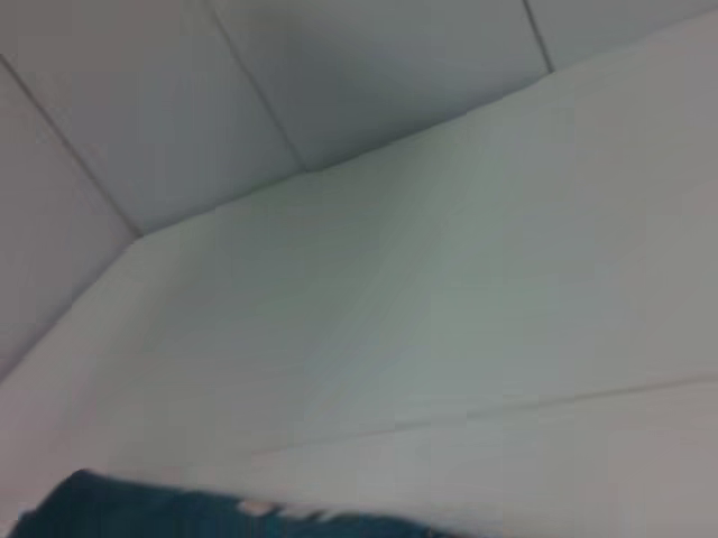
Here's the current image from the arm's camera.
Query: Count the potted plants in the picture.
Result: There are no potted plants in the picture.
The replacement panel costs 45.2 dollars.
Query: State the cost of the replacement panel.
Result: 45.2 dollars
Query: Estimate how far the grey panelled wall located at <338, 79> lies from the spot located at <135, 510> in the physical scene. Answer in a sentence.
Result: A straight line from the spot located at <135, 510> to the grey panelled wall located at <338, 79> would be 24 in long.
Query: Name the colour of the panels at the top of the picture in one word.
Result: Grey
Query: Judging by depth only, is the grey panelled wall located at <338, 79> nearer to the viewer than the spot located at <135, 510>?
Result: No.
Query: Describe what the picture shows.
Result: A blurry view of a plain pale surface meeting grey panels with dark seams, with a dark teal object partly visible along the bottom edge.
